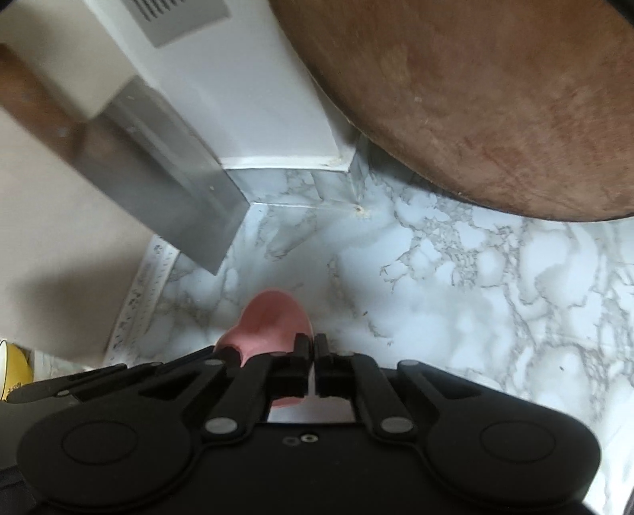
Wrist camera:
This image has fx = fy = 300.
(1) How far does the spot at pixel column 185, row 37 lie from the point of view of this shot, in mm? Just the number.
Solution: 155
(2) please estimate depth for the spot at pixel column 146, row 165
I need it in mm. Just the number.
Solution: 204
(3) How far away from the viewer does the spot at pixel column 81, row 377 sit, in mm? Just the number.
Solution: 122
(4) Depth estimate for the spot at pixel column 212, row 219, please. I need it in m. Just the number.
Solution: 0.283
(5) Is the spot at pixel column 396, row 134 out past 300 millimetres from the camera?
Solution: nope
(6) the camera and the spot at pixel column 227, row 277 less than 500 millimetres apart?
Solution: yep
